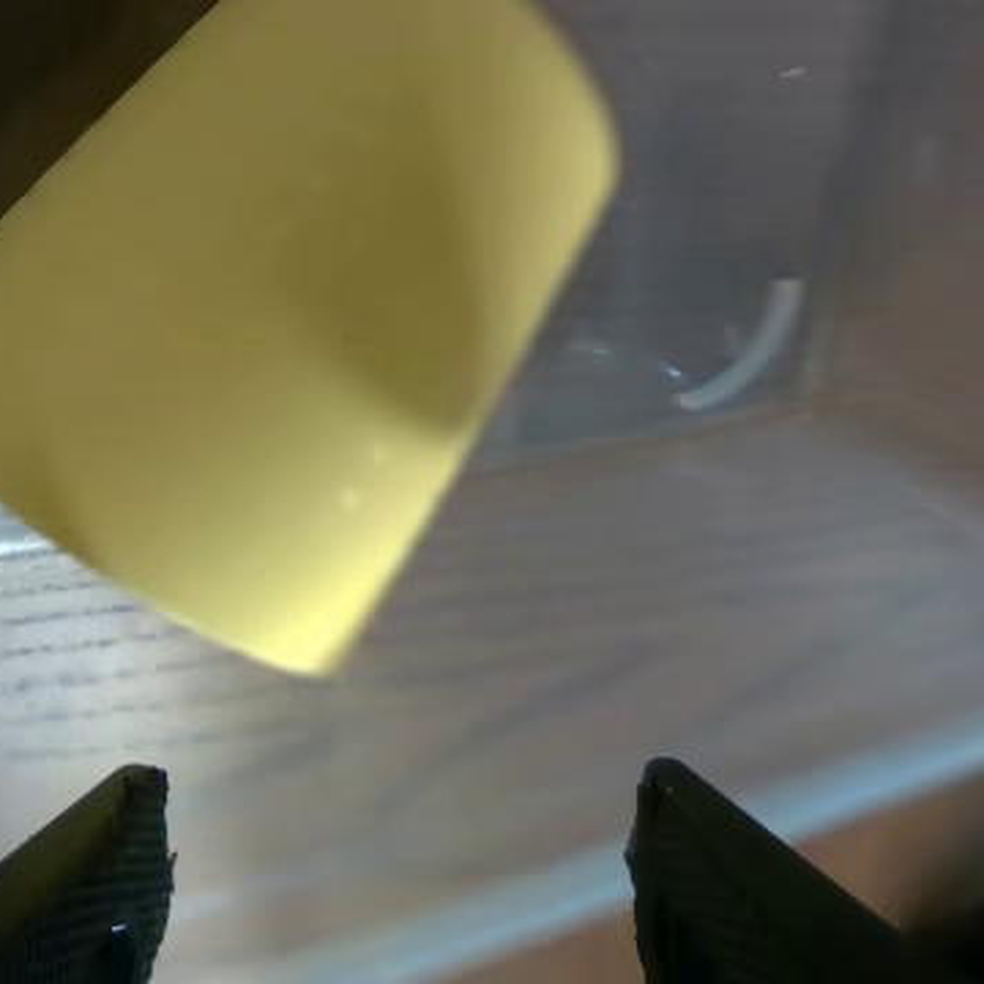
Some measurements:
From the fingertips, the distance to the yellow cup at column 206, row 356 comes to 51 mm.
